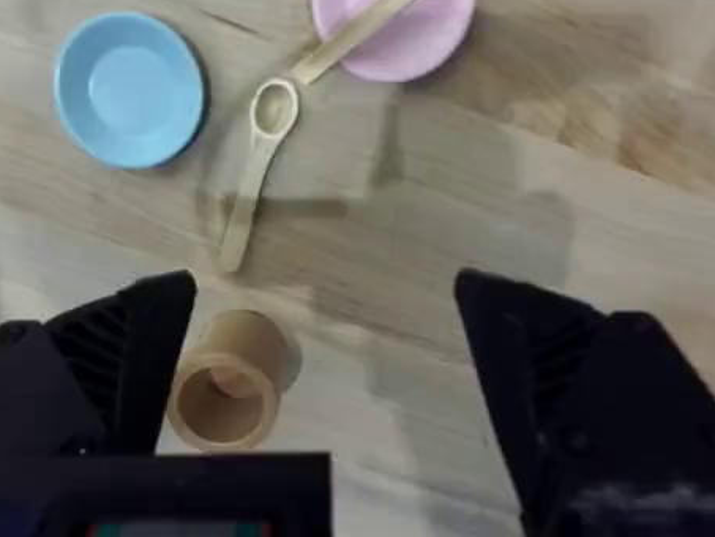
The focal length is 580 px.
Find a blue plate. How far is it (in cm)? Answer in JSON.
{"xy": [128, 84], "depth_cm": 30.6}
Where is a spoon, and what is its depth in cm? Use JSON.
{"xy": [275, 101], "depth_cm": 30.7}
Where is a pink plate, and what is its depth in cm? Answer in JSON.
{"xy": [412, 46], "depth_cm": 29.1}
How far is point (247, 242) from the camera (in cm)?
32.5
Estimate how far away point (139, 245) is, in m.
0.333
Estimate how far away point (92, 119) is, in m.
0.310
